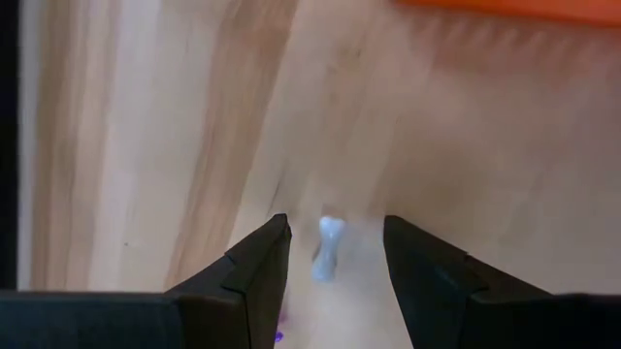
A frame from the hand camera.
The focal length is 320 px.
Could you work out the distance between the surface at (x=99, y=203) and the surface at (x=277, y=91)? Straight line: 8.7cm.
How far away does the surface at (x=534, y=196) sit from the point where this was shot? 9.6cm.
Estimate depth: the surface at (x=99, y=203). The camera is 12.5cm from the surface at (x=99, y=203).
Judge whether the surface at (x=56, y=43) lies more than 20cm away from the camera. no
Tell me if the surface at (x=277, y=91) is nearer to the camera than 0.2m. yes
